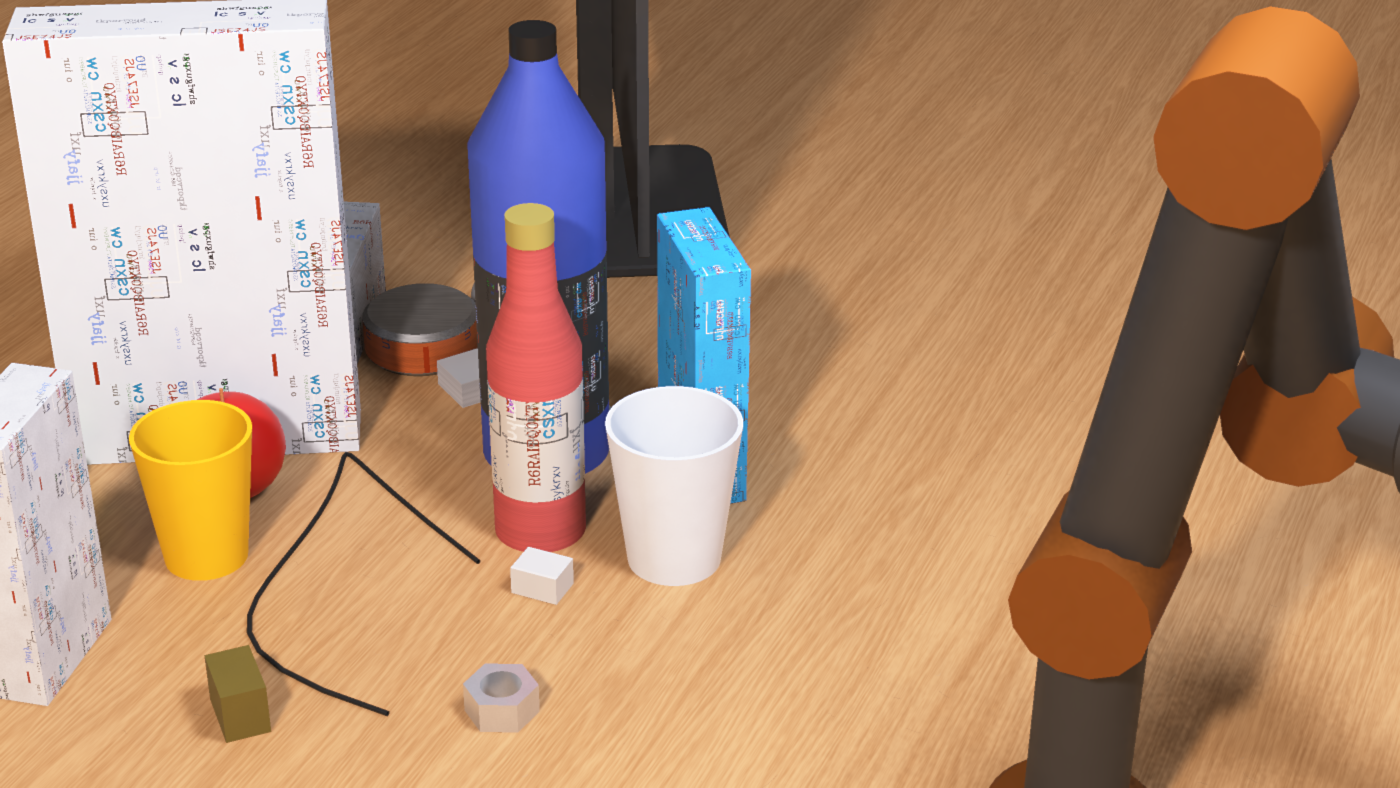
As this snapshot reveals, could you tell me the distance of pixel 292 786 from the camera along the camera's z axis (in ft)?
4.308

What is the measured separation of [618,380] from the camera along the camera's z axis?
169.2 cm

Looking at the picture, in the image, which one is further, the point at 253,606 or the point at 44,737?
the point at 253,606

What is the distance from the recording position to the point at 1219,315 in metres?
1.046

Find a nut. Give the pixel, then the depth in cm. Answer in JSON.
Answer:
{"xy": [501, 697], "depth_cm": 138.1}

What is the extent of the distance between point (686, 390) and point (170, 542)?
0.339m

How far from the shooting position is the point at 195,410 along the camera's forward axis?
1484 mm

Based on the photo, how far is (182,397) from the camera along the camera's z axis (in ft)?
5.156

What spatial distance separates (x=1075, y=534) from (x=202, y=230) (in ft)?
2.138

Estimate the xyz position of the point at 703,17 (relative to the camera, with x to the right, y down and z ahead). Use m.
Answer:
(0.003, -0.369, 2.276)

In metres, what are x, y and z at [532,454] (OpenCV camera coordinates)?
(-0.106, 0.038, 1.467)

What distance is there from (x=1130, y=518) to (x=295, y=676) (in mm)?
539

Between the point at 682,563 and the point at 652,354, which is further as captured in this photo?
the point at 652,354

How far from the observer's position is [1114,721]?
1.187m

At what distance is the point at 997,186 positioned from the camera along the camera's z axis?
196.5 cm

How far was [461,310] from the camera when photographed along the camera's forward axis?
1707mm

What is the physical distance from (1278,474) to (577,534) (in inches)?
20.08

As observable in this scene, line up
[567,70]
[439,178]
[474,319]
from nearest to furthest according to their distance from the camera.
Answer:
[474,319], [439,178], [567,70]
